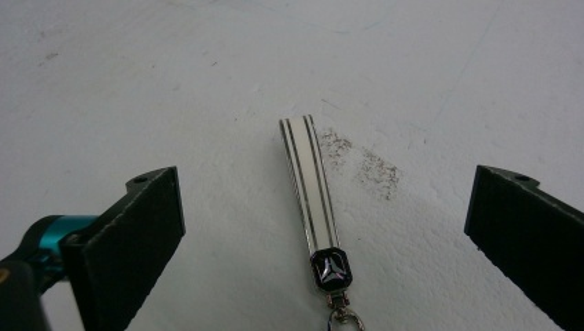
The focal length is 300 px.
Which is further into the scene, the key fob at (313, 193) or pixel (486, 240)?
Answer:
the key fob at (313, 193)
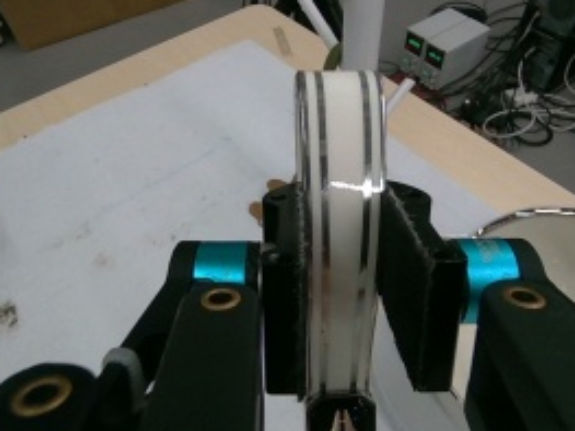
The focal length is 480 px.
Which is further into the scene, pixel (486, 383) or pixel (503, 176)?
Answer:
pixel (503, 176)
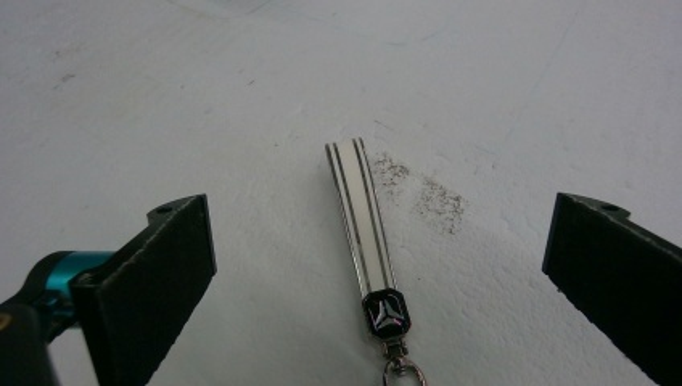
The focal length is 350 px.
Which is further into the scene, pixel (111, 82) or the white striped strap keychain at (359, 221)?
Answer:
pixel (111, 82)
